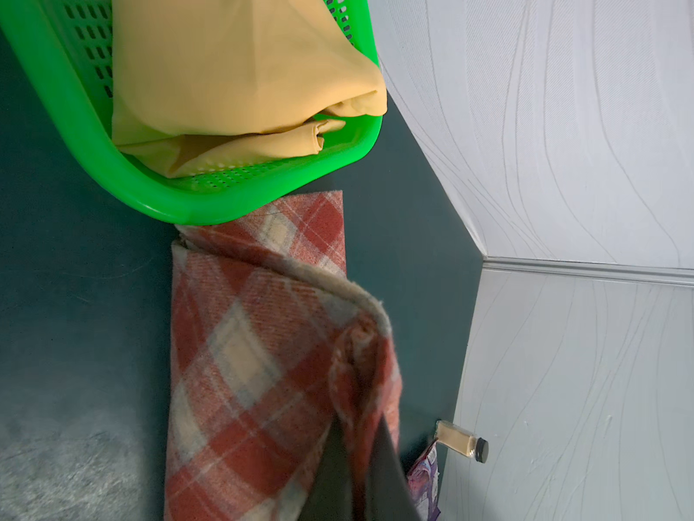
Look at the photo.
Pixel (554, 166) or pixel (23, 155), farther from camera? Format: JSON
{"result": "pixel (554, 166)"}
From the camera, how far is pixel (494, 419)? In metres, please. Format: JSON
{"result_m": 0.719}
Pixel (589, 420) vs pixel (296, 243): how much deeper into the scene is the first? In metres, please. Format: JSON
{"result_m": 0.303}
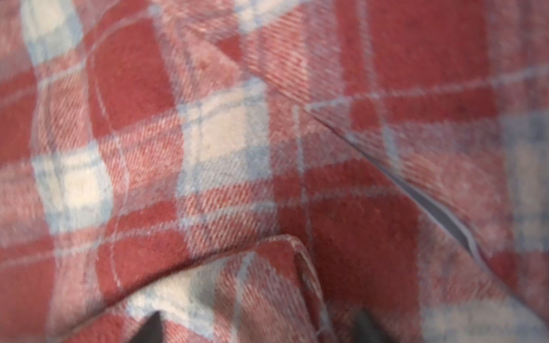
From the camera, how far is pixel (151, 127)? In metres, please. Format: JSON
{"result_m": 0.123}
